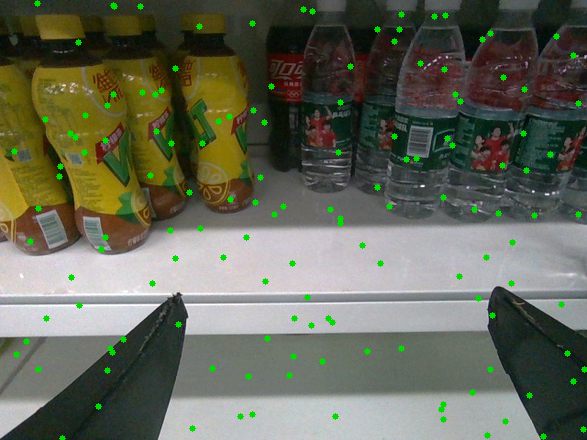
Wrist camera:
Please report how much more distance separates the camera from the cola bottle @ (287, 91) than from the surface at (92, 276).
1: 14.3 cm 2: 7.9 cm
1
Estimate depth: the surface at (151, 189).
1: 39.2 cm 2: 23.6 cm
1
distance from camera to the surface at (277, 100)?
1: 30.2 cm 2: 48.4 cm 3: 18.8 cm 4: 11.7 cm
2
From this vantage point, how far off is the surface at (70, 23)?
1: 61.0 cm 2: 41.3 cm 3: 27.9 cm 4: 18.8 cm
3
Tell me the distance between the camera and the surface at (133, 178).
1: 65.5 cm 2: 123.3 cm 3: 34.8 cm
3
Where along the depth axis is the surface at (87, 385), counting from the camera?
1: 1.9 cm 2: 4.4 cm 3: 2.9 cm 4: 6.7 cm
4
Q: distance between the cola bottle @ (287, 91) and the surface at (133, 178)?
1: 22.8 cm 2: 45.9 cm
1
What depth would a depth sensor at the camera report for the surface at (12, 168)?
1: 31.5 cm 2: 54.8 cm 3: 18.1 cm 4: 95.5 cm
1
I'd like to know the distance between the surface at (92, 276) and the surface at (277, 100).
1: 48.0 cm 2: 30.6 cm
2
